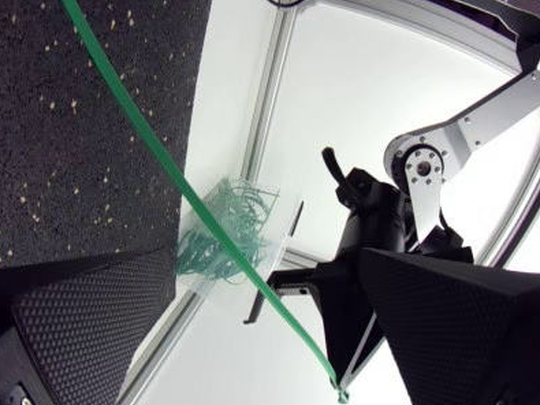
Prompt: which is nearer, the point at (x=99, y=110) or the point at (x=192, y=296)
Reply in plain English.
Response: The point at (x=99, y=110) is nearer the lens.

Prompt: Which is at less depth: the point at (x=440, y=17) or the point at (x=59, y=55)? Reply in plain English.
Response: The point at (x=59, y=55) is nearer the lens.

Prompt: For this image, determine the depth of the point at (x=230, y=126). Reply in plain English.
Response: Its depth is about 602mm.

Prompt: The point at (x=320, y=116) is how far from the camera? Reply in plain English.
Response: Roughly 732mm from the viewpoint.

Prompt: So how far is the point at (x=99, y=110) from the point at (x=6, y=218)? Reply in plain English.
Response: The distance is about 117mm.

Prompt: Estimate depth: the point at (x=6, y=218). Reply in plain English.
Response: 157mm or so.

Prompt: What is the true 3D distance from the point at (x=59, y=55) to the point at (x=320, y=116)? Reply in plain English.
Response: Close to 645mm.

